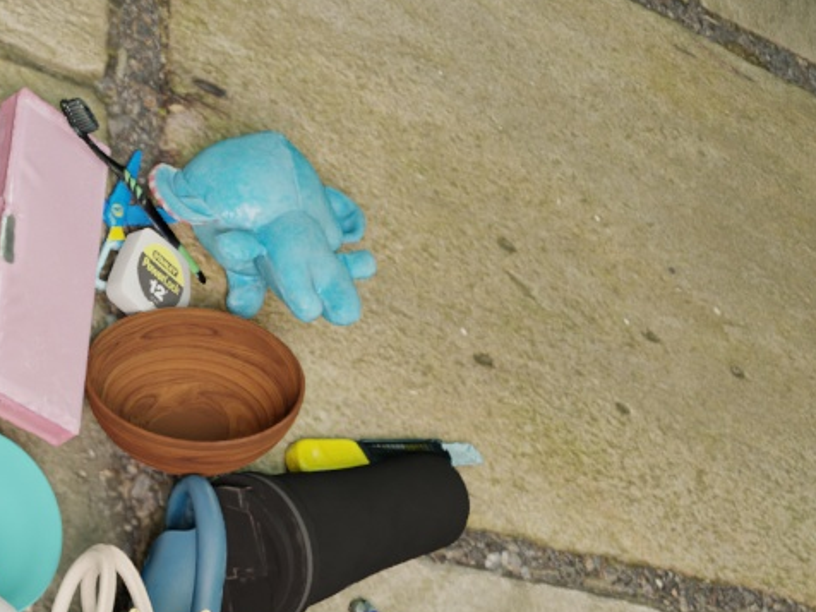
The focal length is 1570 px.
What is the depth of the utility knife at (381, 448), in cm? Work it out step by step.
Edge pixels: (283, 454), (481, 454)
Physical span across the line of sight ≈ 15.1 cm
Apparent span = 481 - 283 = 198 px
Depth = focal length * physical span / apparent span = 1570 * 15.1 / 198 = 119.7 cm
